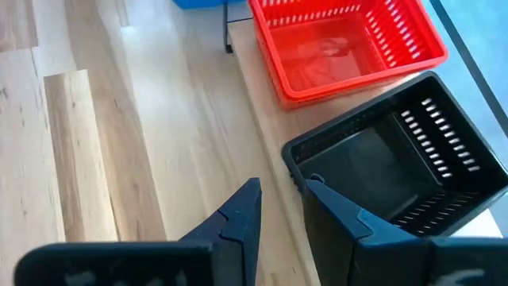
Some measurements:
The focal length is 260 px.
[request] How far left or right should I steer the arm to line up with the red basket at pixel (x=341, y=44) in cm?
[reply] right by 8.9
[request] Is the black basket at pixel (x=399, y=154) less than 40 centimetres from where the fingers end?
[reply] yep
[request] How far into the scene is the red basket at pixel (x=341, y=44), counting from the camera in cm? Number only.
[reply] 31.0
